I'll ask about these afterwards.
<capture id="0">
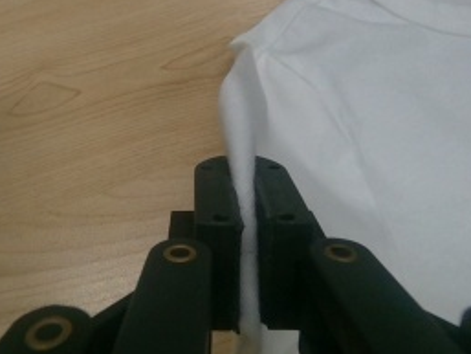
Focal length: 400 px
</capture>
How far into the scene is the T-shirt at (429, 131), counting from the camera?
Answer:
Approx. 170 mm.
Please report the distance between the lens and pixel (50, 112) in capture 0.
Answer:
Approx. 162 mm.
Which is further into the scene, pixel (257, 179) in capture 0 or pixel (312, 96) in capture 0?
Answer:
Pixel (312, 96) in capture 0.
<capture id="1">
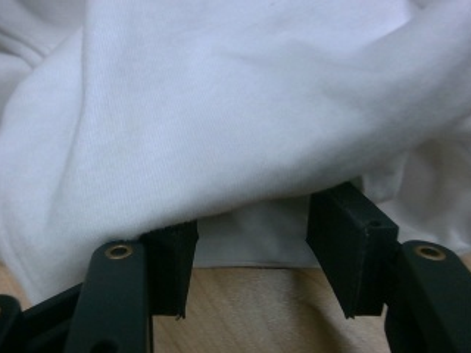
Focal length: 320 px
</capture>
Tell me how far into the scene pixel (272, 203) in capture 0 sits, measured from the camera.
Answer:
Approx. 86 mm.
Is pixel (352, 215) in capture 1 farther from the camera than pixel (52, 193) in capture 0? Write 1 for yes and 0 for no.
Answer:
0
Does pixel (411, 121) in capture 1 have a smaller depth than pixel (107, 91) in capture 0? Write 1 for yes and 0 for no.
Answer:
1
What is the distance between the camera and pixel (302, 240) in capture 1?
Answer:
Approx. 108 mm.
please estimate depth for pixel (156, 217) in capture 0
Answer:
Approx. 148 mm.
